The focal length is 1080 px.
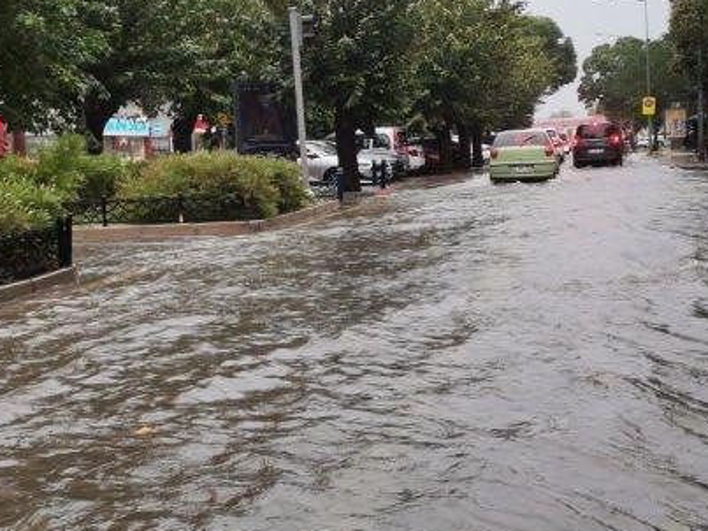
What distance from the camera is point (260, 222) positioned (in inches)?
784

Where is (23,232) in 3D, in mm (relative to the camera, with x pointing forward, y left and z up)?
(12144, 3799, 371)

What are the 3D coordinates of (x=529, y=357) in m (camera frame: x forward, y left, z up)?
(7.35, -1.15, -0.61)

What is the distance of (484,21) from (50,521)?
4327cm

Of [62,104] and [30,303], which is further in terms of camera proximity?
[62,104]

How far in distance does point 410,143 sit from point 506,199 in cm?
2865

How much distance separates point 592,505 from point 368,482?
0.94 meters

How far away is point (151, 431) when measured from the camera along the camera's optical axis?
5.75 m

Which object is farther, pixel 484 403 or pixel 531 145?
pixel 531 145

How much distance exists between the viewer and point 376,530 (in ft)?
13.9

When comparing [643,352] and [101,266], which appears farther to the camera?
[101,266]

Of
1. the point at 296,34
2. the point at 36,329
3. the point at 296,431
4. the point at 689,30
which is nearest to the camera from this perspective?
the point at 296,431

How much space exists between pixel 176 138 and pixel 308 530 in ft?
103

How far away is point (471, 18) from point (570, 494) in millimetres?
41448

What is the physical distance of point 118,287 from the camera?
12.1 m

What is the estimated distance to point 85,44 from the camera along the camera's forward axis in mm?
19762

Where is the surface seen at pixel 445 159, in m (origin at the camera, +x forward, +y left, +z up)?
(49.69, -4.10, 4.84)

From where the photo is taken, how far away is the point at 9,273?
11.9 m

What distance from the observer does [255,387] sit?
670 centimetres

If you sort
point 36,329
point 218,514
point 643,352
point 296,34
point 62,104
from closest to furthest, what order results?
1. point 218,514
2. point 643,352
3. point 36,329
4. point 62,104
5. point 296,34

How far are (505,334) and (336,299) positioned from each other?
257 centimetres

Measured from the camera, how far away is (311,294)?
1083 cm

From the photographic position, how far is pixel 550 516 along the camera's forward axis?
173 inches
